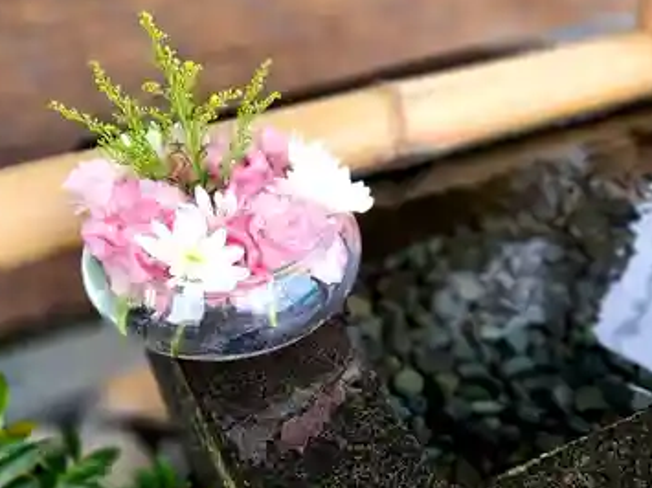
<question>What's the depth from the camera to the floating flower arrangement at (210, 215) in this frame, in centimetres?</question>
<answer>94.2</answer>
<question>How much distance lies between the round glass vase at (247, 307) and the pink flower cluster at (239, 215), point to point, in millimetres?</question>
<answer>59</answer>
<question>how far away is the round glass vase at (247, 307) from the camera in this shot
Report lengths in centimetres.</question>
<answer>98.0</answer>
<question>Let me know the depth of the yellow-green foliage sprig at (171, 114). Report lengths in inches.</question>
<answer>39.2</answer>
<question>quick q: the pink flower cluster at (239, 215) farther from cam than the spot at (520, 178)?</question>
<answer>No</answer>
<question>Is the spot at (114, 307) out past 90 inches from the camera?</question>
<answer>No</answer>
